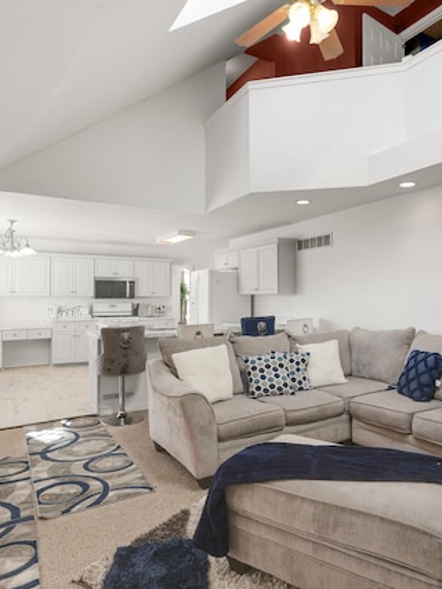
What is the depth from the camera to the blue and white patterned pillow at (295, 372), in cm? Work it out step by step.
Edges: (295, 351), (295, 393)
Real size across the line of sight ~ 37.0 cm
Size in the image = 393 - 351 = 42 px
Focal length ~ 430 px
Depth = focal length * real size / size in the image = 430 * 37.0 / 42 = 378.8 cm
